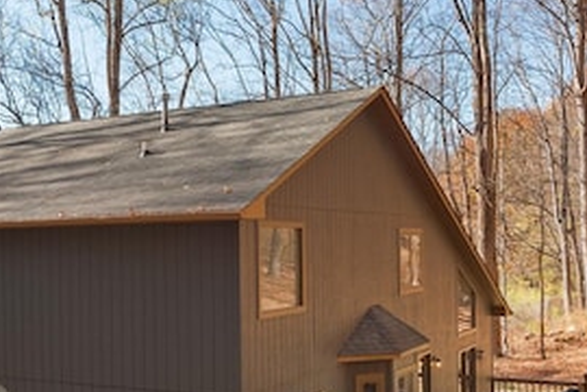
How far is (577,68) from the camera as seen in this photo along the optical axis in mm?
23213

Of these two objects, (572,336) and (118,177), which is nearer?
(118,177)

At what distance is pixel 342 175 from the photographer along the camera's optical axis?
11.8 m

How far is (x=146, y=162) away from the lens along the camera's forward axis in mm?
10761

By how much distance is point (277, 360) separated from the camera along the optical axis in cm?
947

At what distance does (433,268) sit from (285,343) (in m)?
6.48

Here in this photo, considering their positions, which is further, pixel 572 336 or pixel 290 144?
pixel 572 336

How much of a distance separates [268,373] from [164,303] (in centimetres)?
154

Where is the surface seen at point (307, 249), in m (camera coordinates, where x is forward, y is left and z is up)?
(10.55, -0.17, -0.75)

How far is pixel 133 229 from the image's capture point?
927 centimetres

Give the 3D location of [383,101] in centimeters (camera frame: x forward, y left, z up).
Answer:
(1257, -142, 150)

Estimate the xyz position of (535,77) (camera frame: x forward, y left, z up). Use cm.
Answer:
(3301, -998, 486)

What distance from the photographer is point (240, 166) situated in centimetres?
969

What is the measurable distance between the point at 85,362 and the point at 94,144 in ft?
14.0

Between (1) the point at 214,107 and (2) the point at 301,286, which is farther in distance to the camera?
(1) the point at 214,107

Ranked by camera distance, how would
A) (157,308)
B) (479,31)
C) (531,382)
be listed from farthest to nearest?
(479,31) > (531,382) > (157,308)

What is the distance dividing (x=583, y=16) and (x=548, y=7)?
5.81ft

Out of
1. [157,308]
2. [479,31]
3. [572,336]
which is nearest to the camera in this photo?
[157,308]

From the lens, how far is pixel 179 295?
8.99 metres

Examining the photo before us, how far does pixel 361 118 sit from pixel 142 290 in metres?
5.04

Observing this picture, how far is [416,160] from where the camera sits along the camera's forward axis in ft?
45.5

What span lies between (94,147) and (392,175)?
5179mm

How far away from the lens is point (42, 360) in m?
9.73
